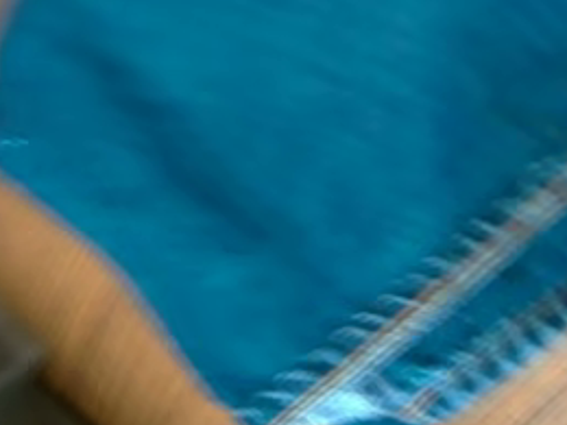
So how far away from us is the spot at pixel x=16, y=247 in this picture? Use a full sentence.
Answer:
The z-distance from the camera to the spot at pixel x=16, y=247 is 0.414 m.
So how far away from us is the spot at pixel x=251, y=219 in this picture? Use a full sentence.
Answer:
The z-distance from the camera to the spot at pixel x=251, y=219 is 0.276 m.
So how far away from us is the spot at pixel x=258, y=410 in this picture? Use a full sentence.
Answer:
The z-distance from the camera to the spot at pixel x=258, y=410 is 0.283 m.
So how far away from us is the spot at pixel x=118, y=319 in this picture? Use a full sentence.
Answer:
The z-distance from the camera to the spot at pixel x=118, y=319 is 0.396 m.
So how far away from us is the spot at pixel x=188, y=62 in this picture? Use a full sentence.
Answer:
The z-distance from the camera to the spot at pixel x=188, y=62 is 0.274 m.
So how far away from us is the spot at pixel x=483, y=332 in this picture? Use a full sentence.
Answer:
The z-distance from the camera to the spot at pixel x=483, y=332 is 0.247 m.
